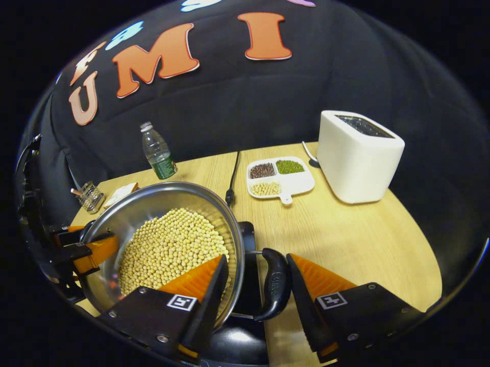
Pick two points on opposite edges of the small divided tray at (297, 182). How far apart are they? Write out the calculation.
True size ≈ 15.8 cm
Opposite edges: (246, 180), (314, 180)
Size in the image = 314 - 246 = 68 px
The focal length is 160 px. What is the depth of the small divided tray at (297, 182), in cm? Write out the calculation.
Distance from the camera = focal length · true size / size in the image = 160 · 15.8 / 68 = 37.2 cm
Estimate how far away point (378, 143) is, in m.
0.193
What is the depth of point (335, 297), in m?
0.065
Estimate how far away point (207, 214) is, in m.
0.232
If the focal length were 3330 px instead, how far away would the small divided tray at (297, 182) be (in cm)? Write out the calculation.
Distance from the camera = focal length · true size / size in the image = 3330 · 15.8 / 68 = 773.7 cm
